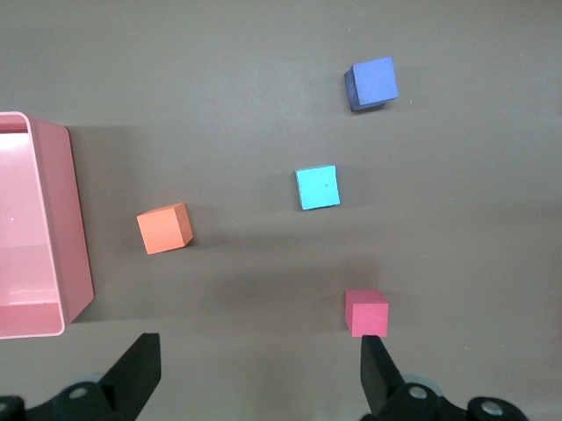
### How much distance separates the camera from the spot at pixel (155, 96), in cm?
Somewhere near 54.6cm.

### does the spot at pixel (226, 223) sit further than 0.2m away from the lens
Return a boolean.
True

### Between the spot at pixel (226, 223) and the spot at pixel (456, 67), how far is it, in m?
About 0.457m apart.

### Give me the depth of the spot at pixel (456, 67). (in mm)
Roughly 548mm.

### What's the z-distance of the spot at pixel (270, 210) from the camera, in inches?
22.9in.

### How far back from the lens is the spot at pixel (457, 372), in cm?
That's 63.8cm.

